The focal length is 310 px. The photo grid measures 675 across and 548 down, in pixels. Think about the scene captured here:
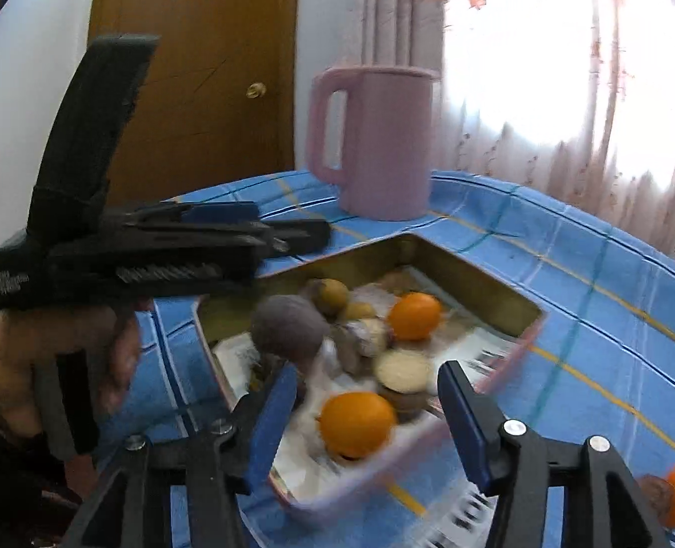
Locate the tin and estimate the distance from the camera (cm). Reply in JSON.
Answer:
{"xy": [480, 292], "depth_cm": 22.4}

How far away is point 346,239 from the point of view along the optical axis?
0.36 m

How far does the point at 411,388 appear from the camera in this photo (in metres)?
0.15

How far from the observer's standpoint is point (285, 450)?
147mm

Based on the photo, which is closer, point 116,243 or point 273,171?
point 116,243

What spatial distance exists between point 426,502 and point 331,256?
18.1 centimetres

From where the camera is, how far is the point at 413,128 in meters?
0.36

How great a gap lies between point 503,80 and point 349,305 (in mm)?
1102

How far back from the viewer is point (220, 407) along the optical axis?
16.9 cm

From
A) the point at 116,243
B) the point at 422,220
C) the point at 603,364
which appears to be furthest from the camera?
the point at 422,220

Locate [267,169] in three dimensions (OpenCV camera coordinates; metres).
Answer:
(-0.262, -0.384, 1.066)

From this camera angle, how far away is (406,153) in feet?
1.23

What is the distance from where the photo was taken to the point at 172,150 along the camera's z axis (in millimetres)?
890

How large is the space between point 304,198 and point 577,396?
42.7 cm

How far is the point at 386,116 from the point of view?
350mm

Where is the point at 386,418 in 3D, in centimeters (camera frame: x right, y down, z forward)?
(2.3, 7.1, 13.7)

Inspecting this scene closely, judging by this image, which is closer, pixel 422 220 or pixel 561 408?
pixel 561 408

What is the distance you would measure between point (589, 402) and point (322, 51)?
106.8 centimetres
